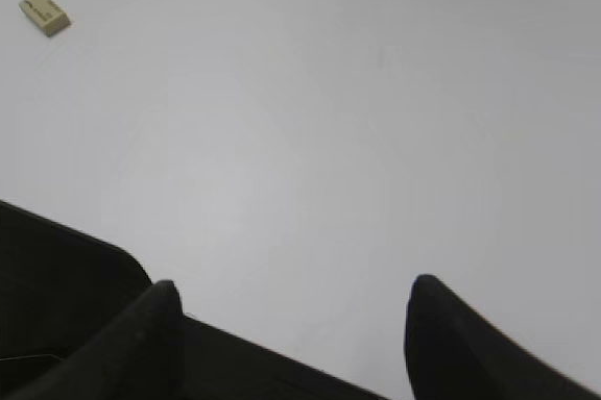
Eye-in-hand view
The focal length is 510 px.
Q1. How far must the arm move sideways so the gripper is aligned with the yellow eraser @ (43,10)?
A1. left: 18.5 centimeters

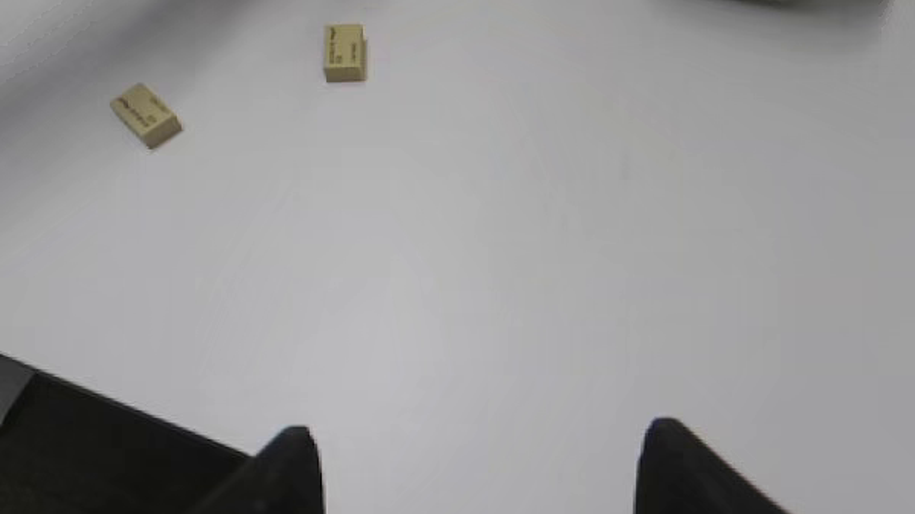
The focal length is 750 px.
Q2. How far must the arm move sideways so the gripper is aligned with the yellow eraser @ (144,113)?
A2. left: 17.3 centimeters

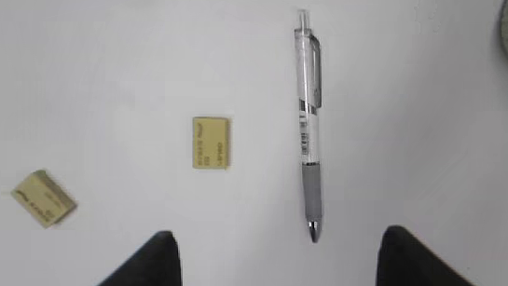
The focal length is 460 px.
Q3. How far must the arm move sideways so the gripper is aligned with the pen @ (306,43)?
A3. right: 1.9 centimeters

